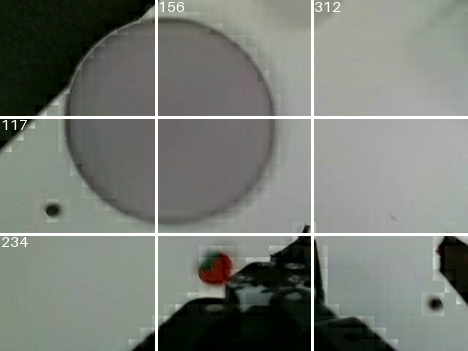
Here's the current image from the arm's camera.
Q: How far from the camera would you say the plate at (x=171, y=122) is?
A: 53.1 centimetres
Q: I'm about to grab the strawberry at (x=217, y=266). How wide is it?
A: 4.0 centimetres
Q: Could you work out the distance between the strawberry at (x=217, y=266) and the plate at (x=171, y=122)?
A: 18.0 centimetres
